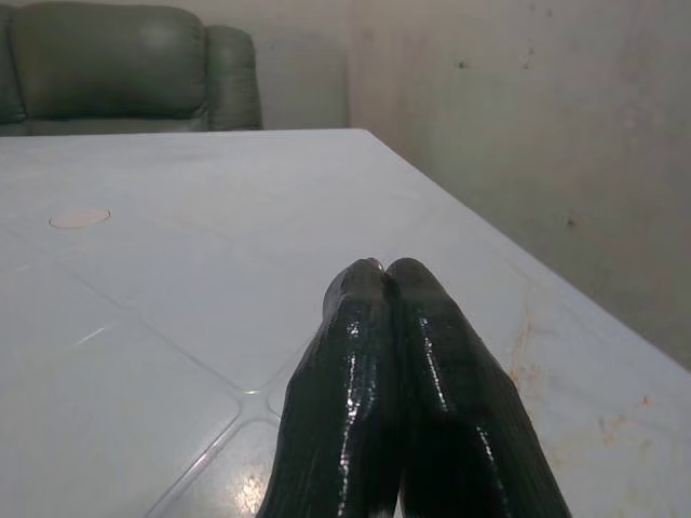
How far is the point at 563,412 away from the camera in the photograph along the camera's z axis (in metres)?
0.209

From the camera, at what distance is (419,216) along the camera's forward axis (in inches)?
17.77

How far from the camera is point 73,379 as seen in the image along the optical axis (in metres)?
0.225

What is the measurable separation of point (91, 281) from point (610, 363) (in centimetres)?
34.0

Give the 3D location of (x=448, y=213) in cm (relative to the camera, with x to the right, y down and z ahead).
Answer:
(10.9, -4.3, 46.5)

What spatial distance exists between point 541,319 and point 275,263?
0.195 meters

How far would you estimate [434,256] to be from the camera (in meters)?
0.366

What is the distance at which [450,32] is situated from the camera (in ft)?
2.913

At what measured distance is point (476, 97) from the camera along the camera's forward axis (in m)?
0.827

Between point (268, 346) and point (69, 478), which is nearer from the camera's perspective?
point (69, 478)

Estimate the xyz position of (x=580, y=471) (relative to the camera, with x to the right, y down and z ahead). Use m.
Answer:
(0.097, 0.089, 0.181)

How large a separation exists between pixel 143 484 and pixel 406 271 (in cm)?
15.2

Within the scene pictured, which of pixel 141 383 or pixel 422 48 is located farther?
pixel 422 48

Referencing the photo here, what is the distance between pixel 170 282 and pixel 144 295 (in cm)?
2.1

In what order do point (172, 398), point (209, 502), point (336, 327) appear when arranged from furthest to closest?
point (172, 398) > point (209, 502) > point (336, 327)

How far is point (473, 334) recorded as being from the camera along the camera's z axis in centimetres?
7.2

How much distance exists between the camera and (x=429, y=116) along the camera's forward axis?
0.988m

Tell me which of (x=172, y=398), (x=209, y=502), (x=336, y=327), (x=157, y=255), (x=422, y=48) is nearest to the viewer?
(x=336, y=327)

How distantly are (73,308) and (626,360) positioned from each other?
33.6 cm

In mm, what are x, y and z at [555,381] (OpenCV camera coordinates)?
(109, 66, 228)

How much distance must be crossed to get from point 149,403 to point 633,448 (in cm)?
22.2

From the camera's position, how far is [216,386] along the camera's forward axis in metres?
0.223
